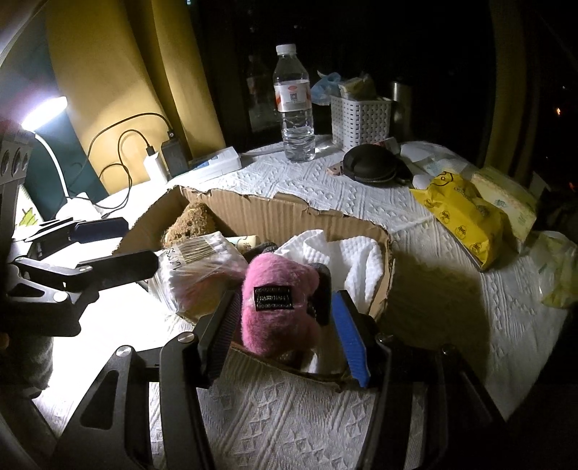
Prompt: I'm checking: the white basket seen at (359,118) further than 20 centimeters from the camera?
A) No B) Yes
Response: B) Yes

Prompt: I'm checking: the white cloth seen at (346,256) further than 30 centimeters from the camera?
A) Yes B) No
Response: B) No

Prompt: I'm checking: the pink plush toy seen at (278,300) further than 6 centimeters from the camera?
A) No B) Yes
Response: B) Yes

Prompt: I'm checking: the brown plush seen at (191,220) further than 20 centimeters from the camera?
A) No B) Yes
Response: B) Yes

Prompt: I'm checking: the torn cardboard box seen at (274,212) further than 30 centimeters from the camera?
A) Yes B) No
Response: B) No

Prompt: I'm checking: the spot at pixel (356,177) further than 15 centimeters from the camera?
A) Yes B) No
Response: A) Yes

